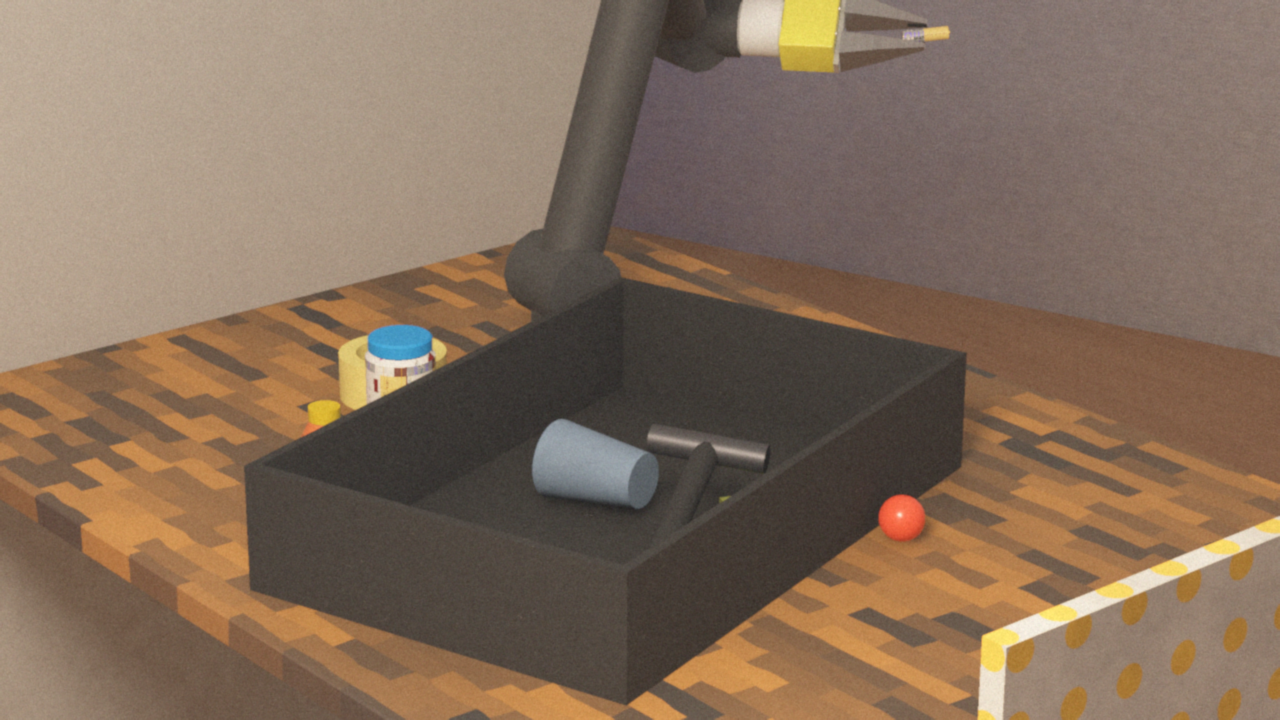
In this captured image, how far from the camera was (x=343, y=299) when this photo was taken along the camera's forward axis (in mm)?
3314

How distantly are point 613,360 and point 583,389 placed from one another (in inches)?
2.26

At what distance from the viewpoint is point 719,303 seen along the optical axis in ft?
9.696

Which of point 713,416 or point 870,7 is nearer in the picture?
point 713,416

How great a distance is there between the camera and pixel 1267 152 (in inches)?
192.01

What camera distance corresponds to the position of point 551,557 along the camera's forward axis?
7.850 ft

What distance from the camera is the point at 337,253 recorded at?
10.952 ft

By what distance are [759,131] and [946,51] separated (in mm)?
423

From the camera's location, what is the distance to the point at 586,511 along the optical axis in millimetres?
2756

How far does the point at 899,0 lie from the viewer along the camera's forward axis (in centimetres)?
515.1

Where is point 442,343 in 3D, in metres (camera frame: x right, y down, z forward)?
(-0.206, -0.017, 3.046)

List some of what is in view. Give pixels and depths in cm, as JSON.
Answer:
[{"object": "cup", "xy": [592, 467], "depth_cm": 272.2}, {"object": "battery", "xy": [927, 34], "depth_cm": 320.7}]

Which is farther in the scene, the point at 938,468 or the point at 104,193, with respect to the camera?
the point at 104,193

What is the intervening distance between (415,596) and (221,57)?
89.5 cm

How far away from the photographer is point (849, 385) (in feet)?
9.509

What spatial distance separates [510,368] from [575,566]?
51.6cm

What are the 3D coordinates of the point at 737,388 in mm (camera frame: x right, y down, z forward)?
(99, 29, 2975)

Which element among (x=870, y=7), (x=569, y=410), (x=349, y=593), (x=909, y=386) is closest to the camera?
(x=349, y=593)
